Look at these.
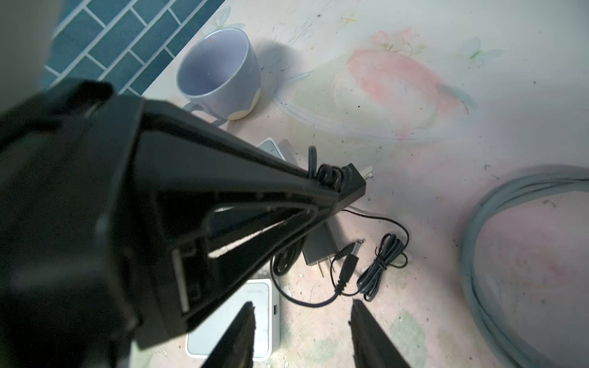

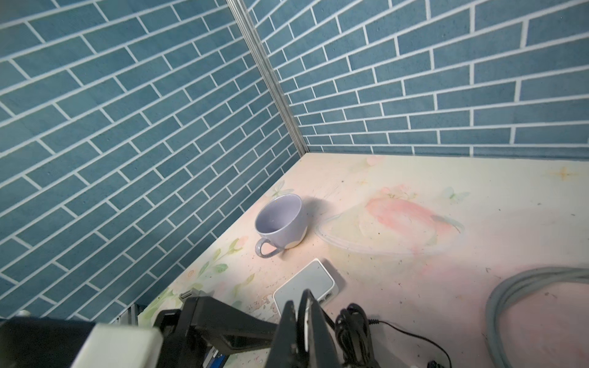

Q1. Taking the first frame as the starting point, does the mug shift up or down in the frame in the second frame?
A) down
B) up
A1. A) down

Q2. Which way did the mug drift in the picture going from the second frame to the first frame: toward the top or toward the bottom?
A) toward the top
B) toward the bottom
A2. A) toward the top

